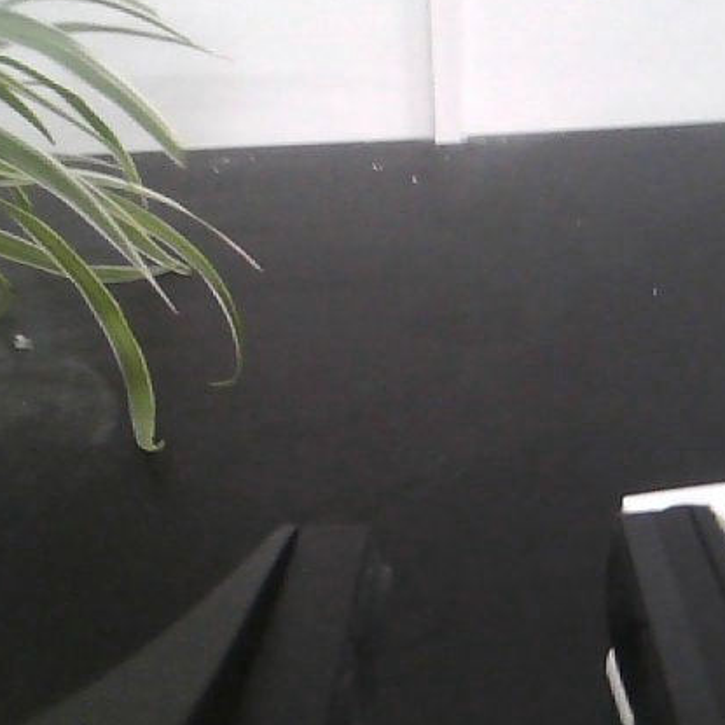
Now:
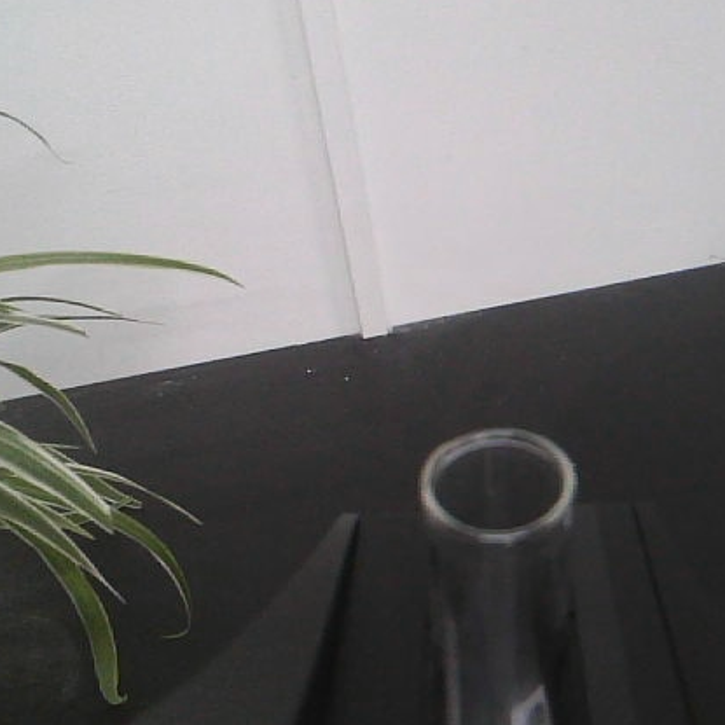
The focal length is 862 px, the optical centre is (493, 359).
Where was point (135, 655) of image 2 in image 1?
[174, 411]
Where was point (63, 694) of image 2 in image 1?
[96, 437]
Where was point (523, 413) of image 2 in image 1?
[604, 235]
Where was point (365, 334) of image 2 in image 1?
[438, 139]
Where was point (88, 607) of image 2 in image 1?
[128, 355]
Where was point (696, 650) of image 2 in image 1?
on the gripper
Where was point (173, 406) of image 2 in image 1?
[229, 183]
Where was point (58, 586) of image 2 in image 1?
[97, 335]
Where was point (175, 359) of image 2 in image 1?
[233, 137]
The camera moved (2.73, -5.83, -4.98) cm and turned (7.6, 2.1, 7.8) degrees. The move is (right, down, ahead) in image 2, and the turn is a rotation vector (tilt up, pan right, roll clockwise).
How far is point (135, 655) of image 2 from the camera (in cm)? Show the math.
In image 1: (174, 411)
Lens distortion: small
With the camera's turn undone = (174, 411) rotated by (-7.6, -2.1, -7.8) degrees = (149, 576)
Shift in y = 576 - 655 = -79 px
Pixels from centre = 576 - 359 = 217 px
Depth = (focal length * move down - pixels from centre * move ahead) / shift = (862 * (-5.83) - 217 * (-4.98)) / (-79) = (-5025.46 - (-1080.66)) / (-79) = -3944.8 / (-79) = 49.9 cm
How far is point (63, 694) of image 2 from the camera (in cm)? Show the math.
In image 1: (96, 437)
Lens distortion: small
With the camera's turn undone = (96, 437) rotated by (-7.6, -2.1, -7.8) degrees = (69, 615)
Shift in y = 615 - 694 = -79 px
Pixels from centre = 615 - 359 = 256 px
Depth = (focal length * move down - pixels from centre * move ahead) / shift = (862 * (-5.83) - 256 * (-4.98)) / (-79) = (-5025.46 - (-1274.88)) / (-79) = -3750.58 / (-79) = 47.5 cm
